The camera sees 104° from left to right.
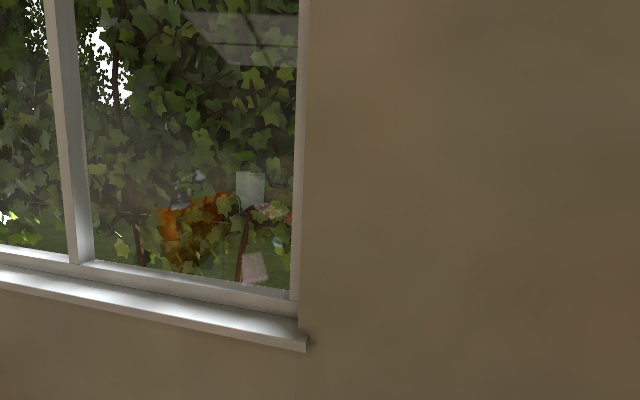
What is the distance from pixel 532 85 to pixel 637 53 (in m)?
0.142

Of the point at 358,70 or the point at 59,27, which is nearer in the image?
the point at 358,70

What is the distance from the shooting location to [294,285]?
62.3cm

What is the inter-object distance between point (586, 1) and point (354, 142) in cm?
41.6

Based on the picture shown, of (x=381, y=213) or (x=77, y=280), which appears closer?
(x=381, y=213)

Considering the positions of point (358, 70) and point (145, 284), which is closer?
point (358, 70)

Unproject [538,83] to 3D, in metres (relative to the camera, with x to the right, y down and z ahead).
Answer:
(0.368, -0.196, 0.419)

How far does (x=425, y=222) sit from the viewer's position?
48.7cm

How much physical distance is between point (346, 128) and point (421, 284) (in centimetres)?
34.9

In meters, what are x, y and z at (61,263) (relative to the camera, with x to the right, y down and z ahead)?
(-0.819, 0.201, 0.790)

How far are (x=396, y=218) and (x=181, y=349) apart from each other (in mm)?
655

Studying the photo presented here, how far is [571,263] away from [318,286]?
470 millimetres

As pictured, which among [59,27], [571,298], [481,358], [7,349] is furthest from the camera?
[7,349]

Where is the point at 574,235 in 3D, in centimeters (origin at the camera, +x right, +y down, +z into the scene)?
(44.5, 6.2, 43.6)

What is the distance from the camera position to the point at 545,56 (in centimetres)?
41.3

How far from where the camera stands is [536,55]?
1.362 feet

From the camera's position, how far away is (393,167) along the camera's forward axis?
487mm

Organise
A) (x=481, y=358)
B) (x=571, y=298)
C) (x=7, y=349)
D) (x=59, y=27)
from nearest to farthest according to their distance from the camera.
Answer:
(x=571, y=298), (x=481, y=358), (x=59, y=27), (x=7, y=349)

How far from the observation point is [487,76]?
434mm

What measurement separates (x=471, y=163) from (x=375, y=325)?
0.381 metres

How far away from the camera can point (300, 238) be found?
23.75 inches

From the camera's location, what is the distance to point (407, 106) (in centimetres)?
46.8

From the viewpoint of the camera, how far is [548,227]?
0.443 m
